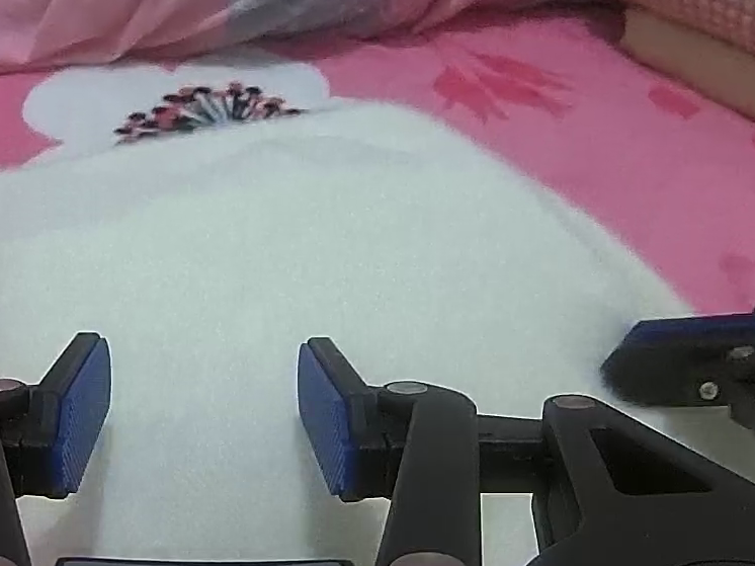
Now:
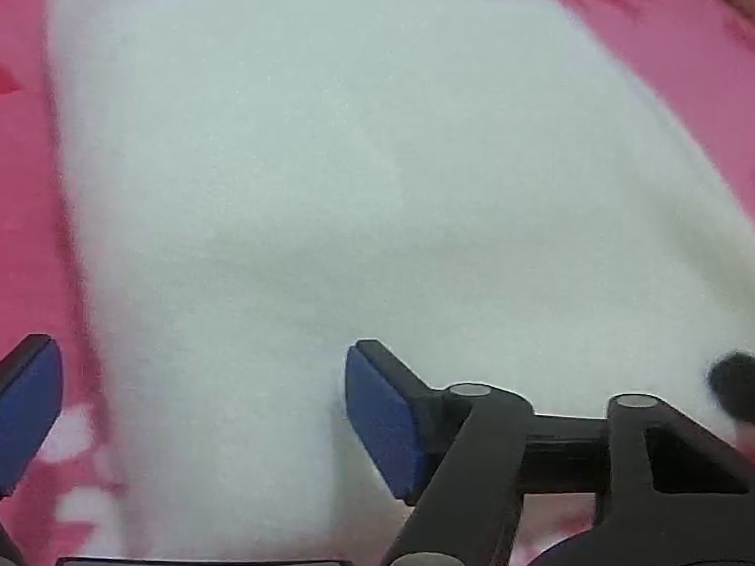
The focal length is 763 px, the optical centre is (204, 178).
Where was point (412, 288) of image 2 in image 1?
out of view
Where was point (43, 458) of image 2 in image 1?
out of view
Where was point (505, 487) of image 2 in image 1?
on the gripper
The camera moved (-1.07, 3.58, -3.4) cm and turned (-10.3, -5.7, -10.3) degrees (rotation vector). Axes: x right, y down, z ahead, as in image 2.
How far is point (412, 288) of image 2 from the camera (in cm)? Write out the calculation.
Same point in image 1: out of view, so can't triangulate
Depth ≈ 17.8 cm
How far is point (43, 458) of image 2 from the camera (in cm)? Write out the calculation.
Same point in image 1: out of view, so can't triangulate
Depth ≈ 18.5 cm
